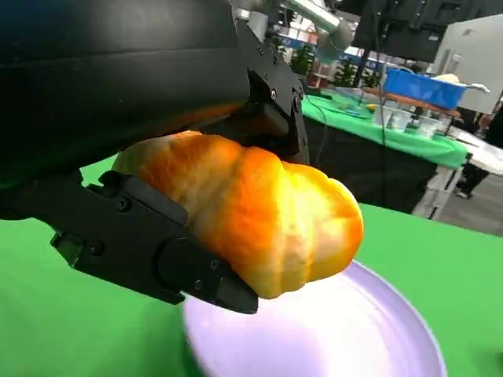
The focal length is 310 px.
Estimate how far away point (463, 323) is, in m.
0.307
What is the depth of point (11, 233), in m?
0.276
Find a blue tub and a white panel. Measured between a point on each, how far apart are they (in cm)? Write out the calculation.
Blue tub: pixel (420, 87), depth ~ 97.5 cm
White panel: pixel (475, 59), depth ~ 129.6 cm
Difference across the image ~ 46.8 cm
Depth difference = 129.6 - 97.5 = 32.1 cm
Total distance = sqrt(difference across the image**2 + depth difference**2) = sqrt(46.8**2 + 32.1**2) = 56.8 cm
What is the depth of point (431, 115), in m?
1.010
